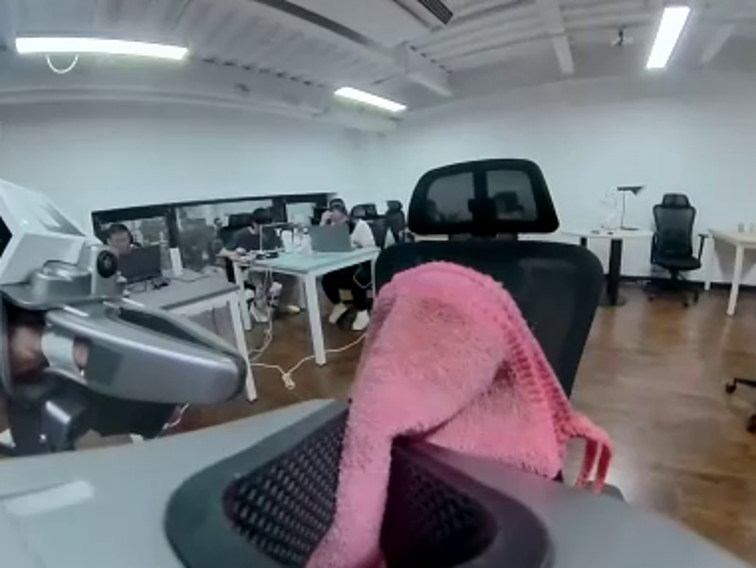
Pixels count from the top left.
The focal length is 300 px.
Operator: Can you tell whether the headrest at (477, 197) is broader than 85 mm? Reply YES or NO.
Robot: YES.
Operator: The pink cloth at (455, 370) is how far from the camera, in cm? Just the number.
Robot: 9.5
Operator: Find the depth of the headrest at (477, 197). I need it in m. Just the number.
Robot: 0.653
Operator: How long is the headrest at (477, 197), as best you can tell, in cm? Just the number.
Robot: 30.7
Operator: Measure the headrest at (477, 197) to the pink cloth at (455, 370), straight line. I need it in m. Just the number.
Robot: 0.627
